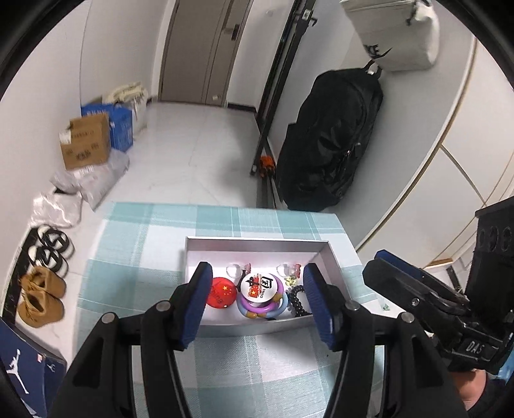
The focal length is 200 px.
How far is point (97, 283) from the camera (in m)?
0.182
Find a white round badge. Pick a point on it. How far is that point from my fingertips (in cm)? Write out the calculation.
Where the fingertips would meet: at (256, 270), depth: about 13.1 cm
White round badge: at (257, 288), depth: about 21.7 cm
Ahead = object depth - fingertip depth = 21.7 - 13.1 = 8.6 cm
Right of the fingertips: about 0.2 cm
Down from the fingertips: about 4.4 cm
Distance = sqrt(ahead^2 + right^2 + down^2) = sqrt(8.6^2 + 0.2^2 + 4.4^2) = 9.7 cm
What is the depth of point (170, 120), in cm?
155.6
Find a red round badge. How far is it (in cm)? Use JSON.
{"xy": [224, 292], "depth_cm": 22.5}
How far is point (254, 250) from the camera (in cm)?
24.0
